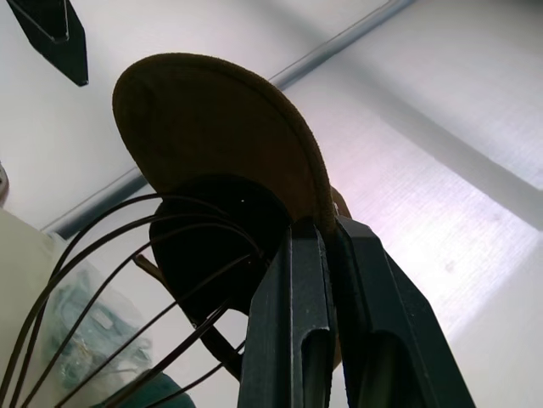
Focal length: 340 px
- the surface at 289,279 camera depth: 0.070 m.
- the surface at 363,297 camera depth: 0.066 m.
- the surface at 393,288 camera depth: 0.067 m.
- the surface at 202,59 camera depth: 0.106 m.
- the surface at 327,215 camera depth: 0.089 m.
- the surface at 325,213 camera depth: 0.089 m.
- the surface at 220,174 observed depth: 0.169 m.
